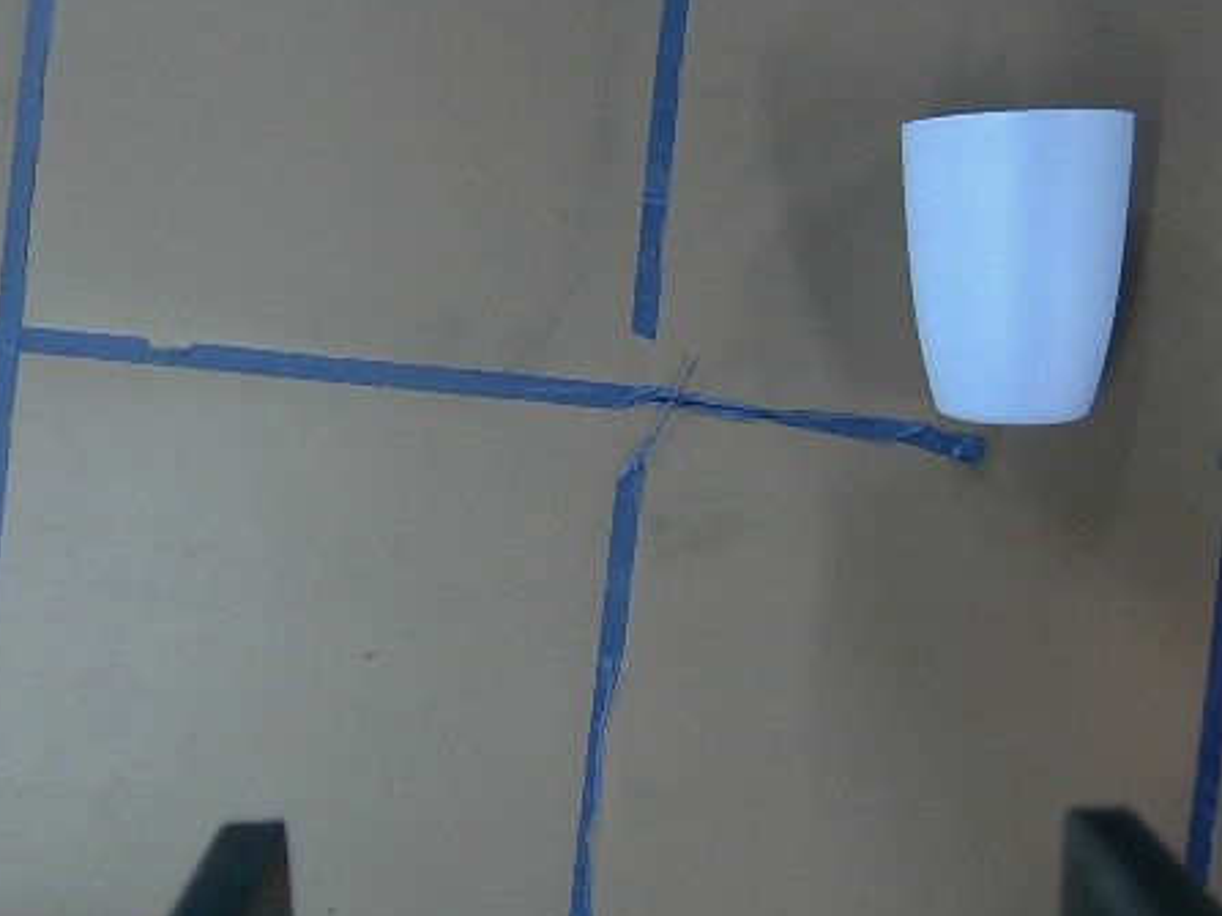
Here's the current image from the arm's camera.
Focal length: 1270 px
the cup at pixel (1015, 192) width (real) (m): 0.070
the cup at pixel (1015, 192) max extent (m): 0.107
